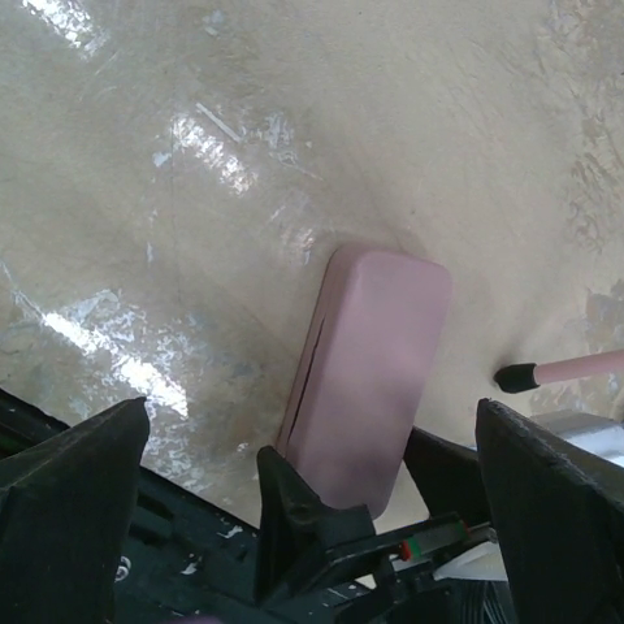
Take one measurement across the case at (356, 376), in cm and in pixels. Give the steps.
Real size ≈ 7.4 cm
Endpoints: (300, 360), (421, 396)
Size in the image = √((421 - 300)² + (396 - 360)²) = 126 px
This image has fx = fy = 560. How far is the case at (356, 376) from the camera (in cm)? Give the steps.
Depth = focal length · real size / size in the image = 560 · 7.4 / 126 = 32.9 cm
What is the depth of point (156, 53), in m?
0.245
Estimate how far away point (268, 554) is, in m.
0.272
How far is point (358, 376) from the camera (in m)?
0.305
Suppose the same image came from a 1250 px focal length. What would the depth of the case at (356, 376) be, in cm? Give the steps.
Depth = focal length · real size / size in the image = 1250 · 7.4 / 126 = 73.4 cm
